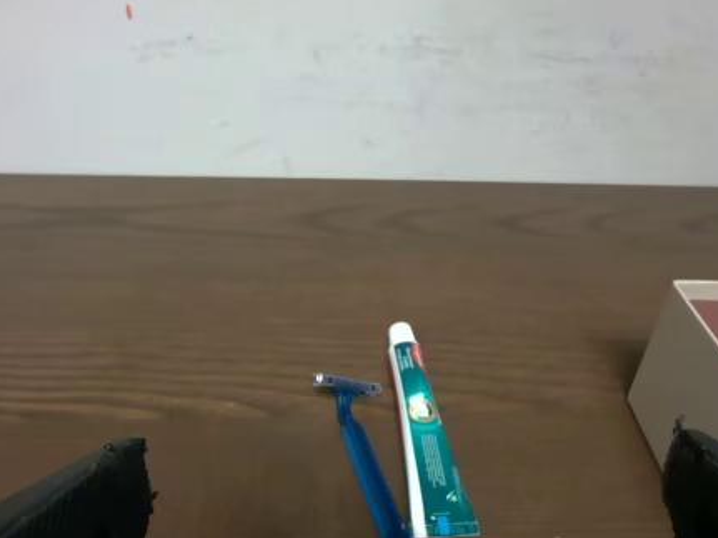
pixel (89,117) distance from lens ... 0.57 meters
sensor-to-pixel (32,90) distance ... 0.56 meters
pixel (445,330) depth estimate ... 0.39 meters
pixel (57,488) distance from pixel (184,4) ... 0.53 meters
